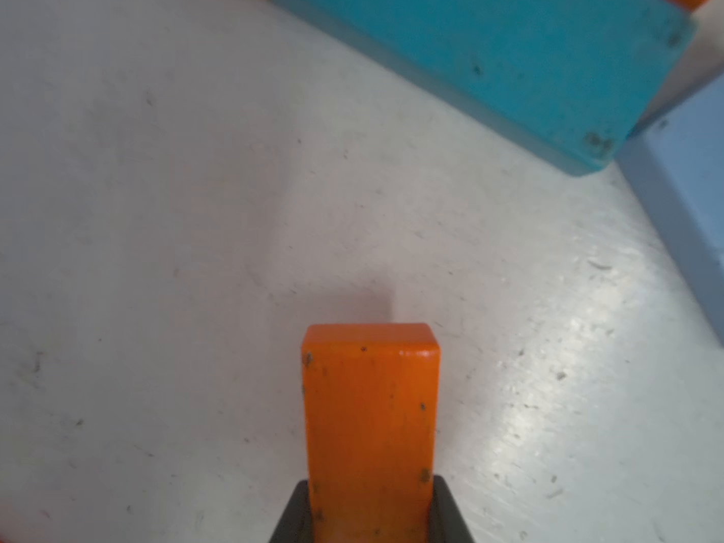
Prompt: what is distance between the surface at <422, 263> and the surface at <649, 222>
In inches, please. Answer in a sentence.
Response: My estimate is 2.0 in.

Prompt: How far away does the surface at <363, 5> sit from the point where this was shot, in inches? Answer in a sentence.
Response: The depth is 3.0 in.

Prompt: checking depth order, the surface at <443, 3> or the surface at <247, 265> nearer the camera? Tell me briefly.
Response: Should be the surface at <443, 3>.

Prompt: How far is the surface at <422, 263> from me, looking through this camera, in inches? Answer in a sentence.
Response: I'd estimate 3.6 in.

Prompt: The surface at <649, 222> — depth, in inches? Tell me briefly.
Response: Estimated at 3.3 in.

